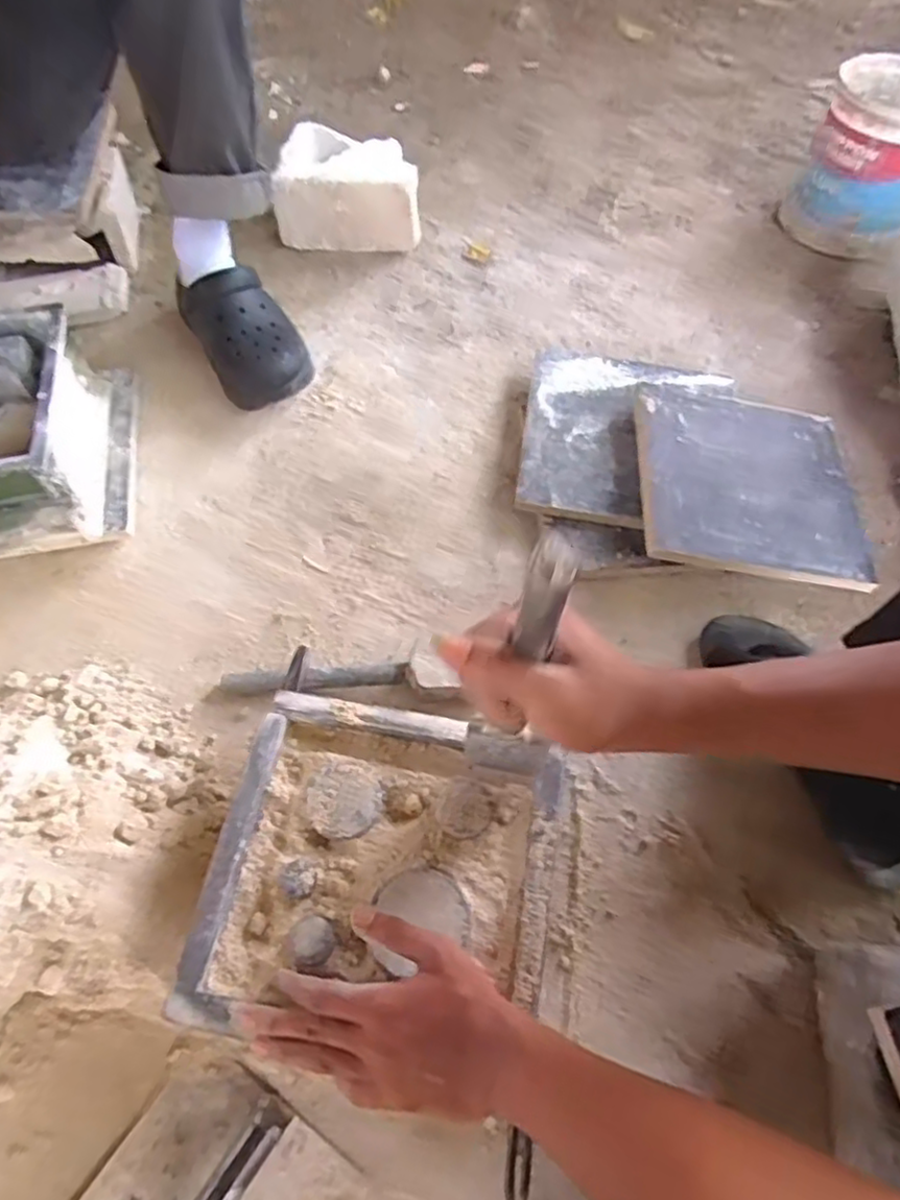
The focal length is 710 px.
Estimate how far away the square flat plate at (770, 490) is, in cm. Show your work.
Edge pixels: (641, 390), (875, 587)
Physical size: about 34.8 cm
Size in pixels = sqrt((875 - 641)^2 + (587 - 390)^2) = 306 px
Depth = focal length * physical size / size in pixels = 710 * 34.8 / 306 = 80.7 cm
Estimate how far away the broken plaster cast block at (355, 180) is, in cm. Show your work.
Edge pixels: (271, 186), (418, 186)
Physical size: about 21.7 cm
Size in pixels = 418 - 271 = 147 px
Depth = focal length * physical size / size in pixels = 710 * 21.7 / 147 = 104.8 cm
